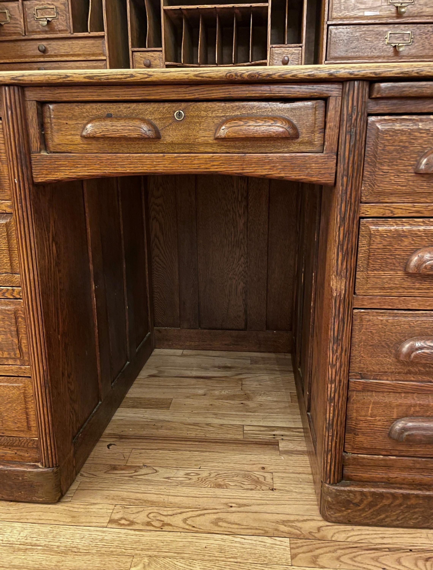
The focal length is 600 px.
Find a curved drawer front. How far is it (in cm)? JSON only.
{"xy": [184, 126], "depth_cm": 101.0}
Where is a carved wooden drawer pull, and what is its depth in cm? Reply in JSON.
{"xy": [257, 128], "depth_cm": 99.2}
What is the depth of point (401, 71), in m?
0.942
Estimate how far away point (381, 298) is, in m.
1.038
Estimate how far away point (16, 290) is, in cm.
109.0
